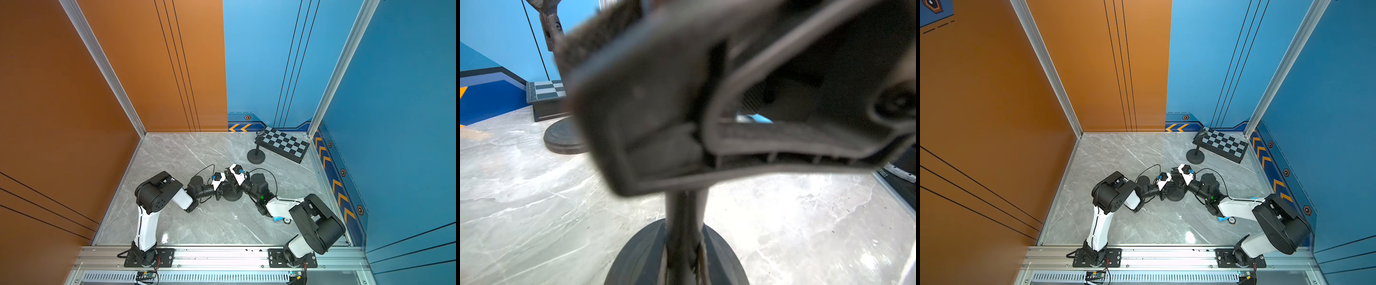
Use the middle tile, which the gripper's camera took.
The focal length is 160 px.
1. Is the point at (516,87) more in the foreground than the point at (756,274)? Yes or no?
No
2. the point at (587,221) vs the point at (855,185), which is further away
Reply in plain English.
The point at (855,185) is farther.
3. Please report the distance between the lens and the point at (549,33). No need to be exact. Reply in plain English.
9 inches, roughly.
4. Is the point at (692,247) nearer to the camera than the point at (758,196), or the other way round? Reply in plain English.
The point at (692,247) is closer.
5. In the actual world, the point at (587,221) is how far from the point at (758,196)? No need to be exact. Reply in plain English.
Roughly 8 inches.
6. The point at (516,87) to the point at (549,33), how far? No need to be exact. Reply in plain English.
I'd say 11 inches.
